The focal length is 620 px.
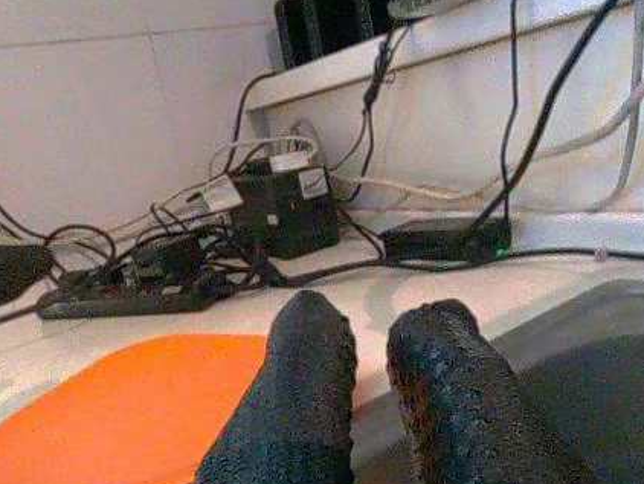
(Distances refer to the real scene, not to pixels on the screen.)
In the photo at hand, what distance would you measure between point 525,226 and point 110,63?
600mm

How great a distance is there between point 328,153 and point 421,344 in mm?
775

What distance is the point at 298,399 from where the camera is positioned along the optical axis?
7.0 centimetres

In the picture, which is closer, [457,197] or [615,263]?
[615,263]

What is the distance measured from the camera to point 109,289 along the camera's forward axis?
698mm

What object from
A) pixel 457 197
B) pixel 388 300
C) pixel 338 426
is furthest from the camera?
pixel 457 197

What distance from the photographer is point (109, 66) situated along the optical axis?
0.85 meters

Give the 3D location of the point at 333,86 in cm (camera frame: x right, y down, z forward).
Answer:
(1.4, -20.0, 79.6)

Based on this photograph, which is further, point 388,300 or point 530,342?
point 388,300

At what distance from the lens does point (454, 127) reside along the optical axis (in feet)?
2.09

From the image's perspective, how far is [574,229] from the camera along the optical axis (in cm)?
53.1

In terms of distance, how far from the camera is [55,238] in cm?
82.2

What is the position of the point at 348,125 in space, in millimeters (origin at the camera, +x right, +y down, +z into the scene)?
(34, -149, 795)

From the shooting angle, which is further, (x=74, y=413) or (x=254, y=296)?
(x=254, y=296)

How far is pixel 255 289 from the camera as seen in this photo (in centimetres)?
66.1

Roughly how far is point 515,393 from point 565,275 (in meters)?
0.45

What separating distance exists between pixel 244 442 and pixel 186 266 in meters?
0.63

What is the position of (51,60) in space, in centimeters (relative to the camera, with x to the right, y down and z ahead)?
(-35.4, -23.6, 81.5)

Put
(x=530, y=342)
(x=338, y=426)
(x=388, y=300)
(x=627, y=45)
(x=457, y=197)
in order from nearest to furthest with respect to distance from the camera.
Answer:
(x=338, y=426), (x=530, y=342), (x=627, y=45), (x=388, y=300), (x=457, y=197)

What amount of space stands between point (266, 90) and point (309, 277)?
15.53 inches

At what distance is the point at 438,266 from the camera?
578 mm

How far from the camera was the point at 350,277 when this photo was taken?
63.4 centimetres

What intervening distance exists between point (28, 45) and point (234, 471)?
2.851ft
